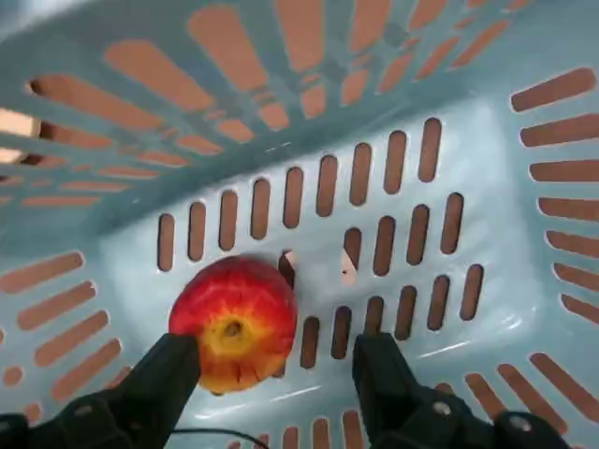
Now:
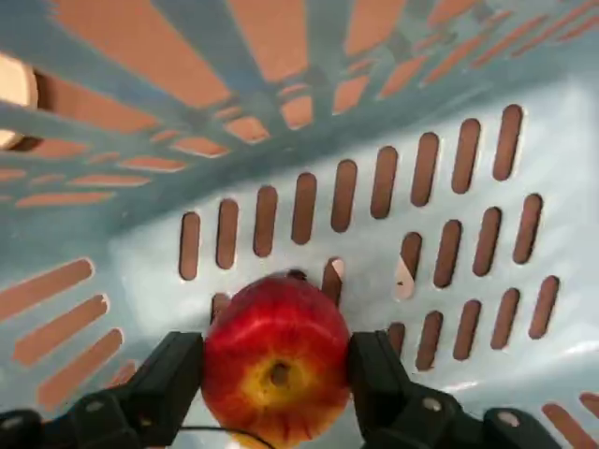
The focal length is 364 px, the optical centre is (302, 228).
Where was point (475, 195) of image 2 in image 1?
[405, 195]
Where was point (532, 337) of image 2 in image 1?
[463, 318]
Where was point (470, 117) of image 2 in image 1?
[396, 129]
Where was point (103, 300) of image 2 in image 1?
[92, 286]
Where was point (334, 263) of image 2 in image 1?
[287, 254]
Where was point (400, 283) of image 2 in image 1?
[344, 272]
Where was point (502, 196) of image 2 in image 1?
[427, 195]
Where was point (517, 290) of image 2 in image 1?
[446, 277]
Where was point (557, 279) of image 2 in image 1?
[481, 267]
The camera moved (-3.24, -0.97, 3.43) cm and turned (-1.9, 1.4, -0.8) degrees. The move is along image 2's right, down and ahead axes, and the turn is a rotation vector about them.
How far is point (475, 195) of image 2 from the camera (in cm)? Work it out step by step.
Same point in image 1: (405, 195)
Lens distortion: small
With the camera's turn undone = (405, 195) rotated by (1.9, -1.4, 0.8) degrees = (396, 184)
Shift in x = 396 - 475 = -79 px
Pixels from centre = 396 - 302 = 94 px
Depth = (focal length * move right - pixels from centre * move ahead) / shift = (364 * (-3.24) - 94 * 3.43) / (-79) = (-1179.36 - 322.42) / (-79) = -1501.78 / (-79) = 19.0 cm
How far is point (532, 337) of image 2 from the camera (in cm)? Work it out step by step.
Same point in image 1: (463, 318)
Lens distortion: small
With the camera's turn undone = (463, 318) rotated by (1.9, -1.4, 0.8) degrees = (450, 307)
Shift in x = 450 - 532 = -82 px
Pixels from centre = 450 - 302 = 148 px
Depth = (focal length * move right - pixels from centre * move ahead) / shift = (364 * (-3.24) - 148 * 3.43) / (-82) = (-1179.36 - 507.64) / (-82) = -1687 / (-82) = 20.6 cm
